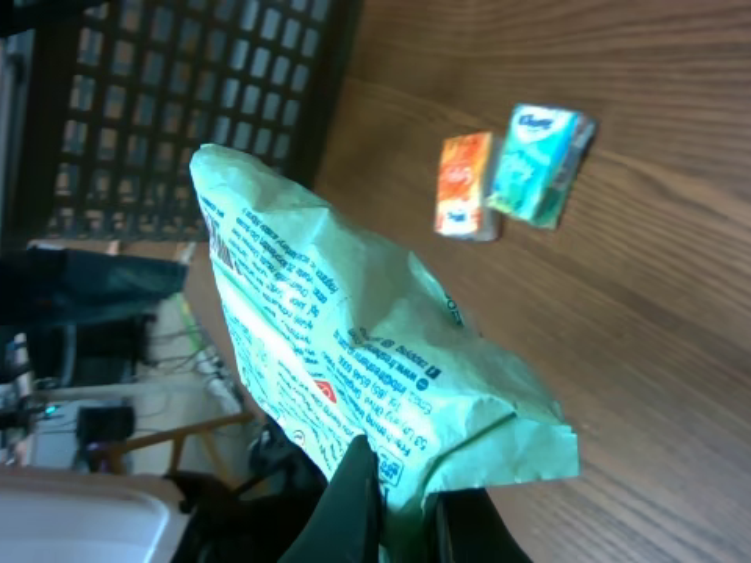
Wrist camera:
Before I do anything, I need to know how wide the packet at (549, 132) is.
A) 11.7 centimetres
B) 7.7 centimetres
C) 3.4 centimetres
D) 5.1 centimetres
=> D) 5.1 centimetres
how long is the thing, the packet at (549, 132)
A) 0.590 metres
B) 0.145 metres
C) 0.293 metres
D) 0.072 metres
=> D) 0.072 metres
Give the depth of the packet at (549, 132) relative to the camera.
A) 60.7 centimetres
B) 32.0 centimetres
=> B) 32.0 centimetres
